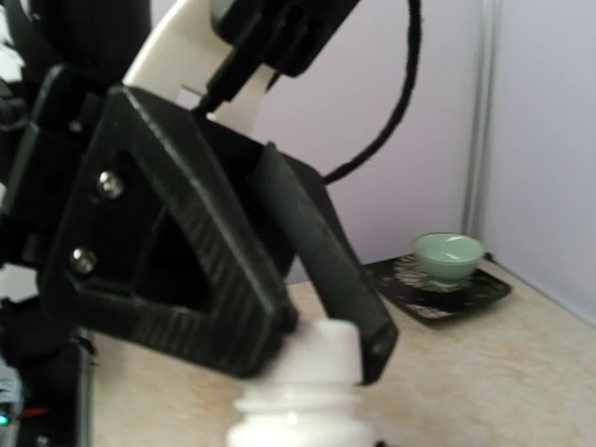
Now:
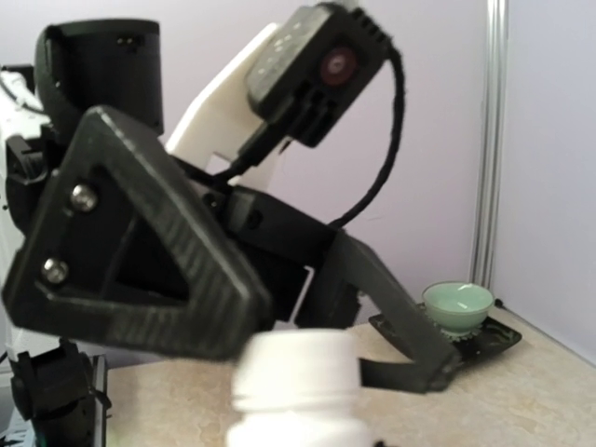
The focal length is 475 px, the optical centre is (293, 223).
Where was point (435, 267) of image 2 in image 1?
[425, 218]
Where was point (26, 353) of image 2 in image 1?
[7, 299]
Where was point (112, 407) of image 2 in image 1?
[98, 355]
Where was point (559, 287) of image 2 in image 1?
[550, 241]
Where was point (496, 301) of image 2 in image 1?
[486, 254]
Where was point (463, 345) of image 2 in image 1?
[453, 296]
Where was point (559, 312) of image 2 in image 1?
[549, 266]
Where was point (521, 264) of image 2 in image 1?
[512, 217]
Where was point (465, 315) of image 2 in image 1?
[454, 266]
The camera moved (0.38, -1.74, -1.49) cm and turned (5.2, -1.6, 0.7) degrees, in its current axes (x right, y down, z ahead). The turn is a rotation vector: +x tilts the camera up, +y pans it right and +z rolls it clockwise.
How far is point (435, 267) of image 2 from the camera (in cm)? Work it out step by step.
In image 1: (425, 218)
Lens distortion: small
Corrected for the turn = (425, 218) rotated by (-5.2, 1.6, -0.7) degrees = (440, 260)
Shift in y = 260 - 267 = -7 px, too small to triangulate
Depth ≈ 92.7 cm
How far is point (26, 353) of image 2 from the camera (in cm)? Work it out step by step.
In image 1: (7, 299)
Lens distortion: too large to triangulate
Depth ≈ 44.2 cm
